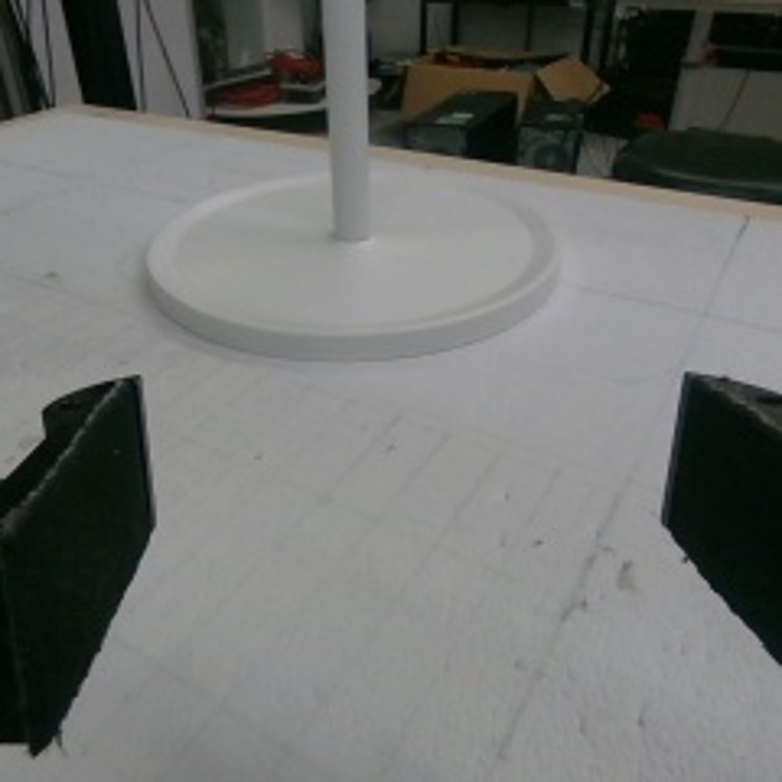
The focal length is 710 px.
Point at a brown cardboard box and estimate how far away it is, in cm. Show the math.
Position in the image: (562, 79)
Opposite edges: (404, 86), (592, 75)
Size in pixels = sqrt((592 - 404)^2 + (86 - 75)^2) = 188 px
Real size ≈ 69.4 cm
Distance = focal length * real size / size in pixels = 710 * 69.4 / 188 = 262.1 cm
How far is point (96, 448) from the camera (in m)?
0.082
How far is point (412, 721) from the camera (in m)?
0.161
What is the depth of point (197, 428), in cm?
25.5
